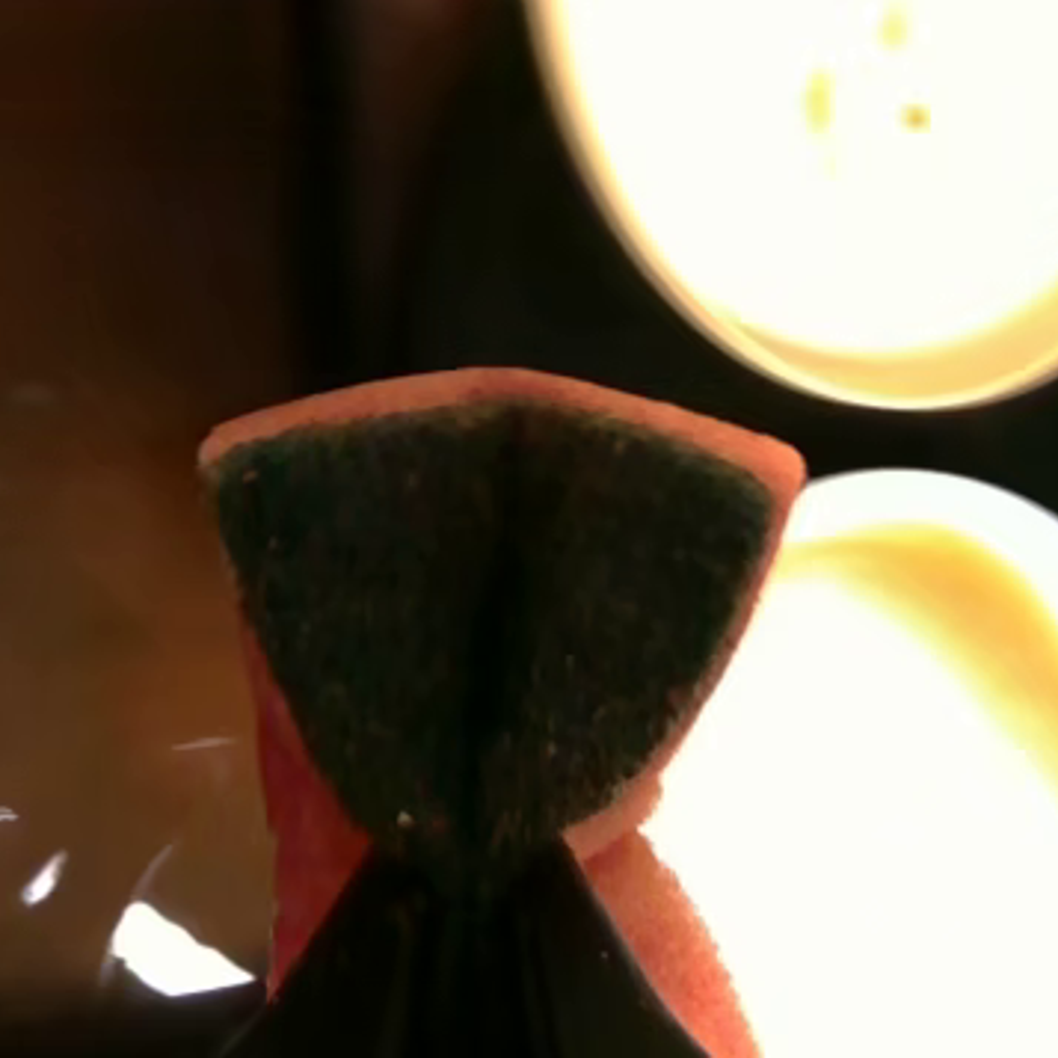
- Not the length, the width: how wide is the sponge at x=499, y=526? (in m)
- 0.044 m
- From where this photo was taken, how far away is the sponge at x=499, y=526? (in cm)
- 8.5 cm
